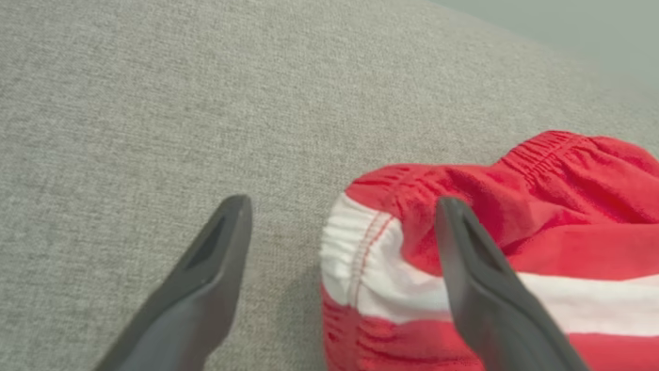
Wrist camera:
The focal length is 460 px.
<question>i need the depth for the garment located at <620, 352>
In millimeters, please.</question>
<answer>135 millimetres.</answer>
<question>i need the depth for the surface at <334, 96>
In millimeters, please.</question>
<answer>208 millimetres.</answer>
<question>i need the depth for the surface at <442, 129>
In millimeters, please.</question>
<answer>222 millimetres.</answer>
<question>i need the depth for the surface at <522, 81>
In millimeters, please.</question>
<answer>300 millimetres.</answer>
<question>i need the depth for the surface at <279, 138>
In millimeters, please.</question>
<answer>177 millimetres.</answer>
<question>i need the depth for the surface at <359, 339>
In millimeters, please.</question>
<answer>117 millimetres.</answer>
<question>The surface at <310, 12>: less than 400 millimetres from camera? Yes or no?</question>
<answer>Yes.</answer>
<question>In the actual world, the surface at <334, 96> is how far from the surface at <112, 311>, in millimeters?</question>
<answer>130 millimetres.</answer>
